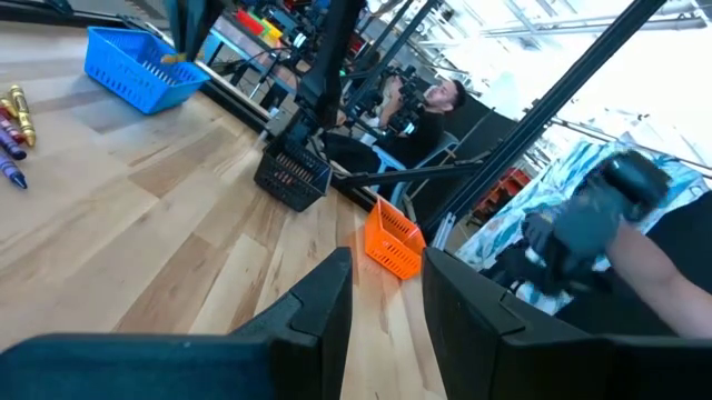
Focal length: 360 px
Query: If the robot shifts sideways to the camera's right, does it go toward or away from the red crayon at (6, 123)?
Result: away from
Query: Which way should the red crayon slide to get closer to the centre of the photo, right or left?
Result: right
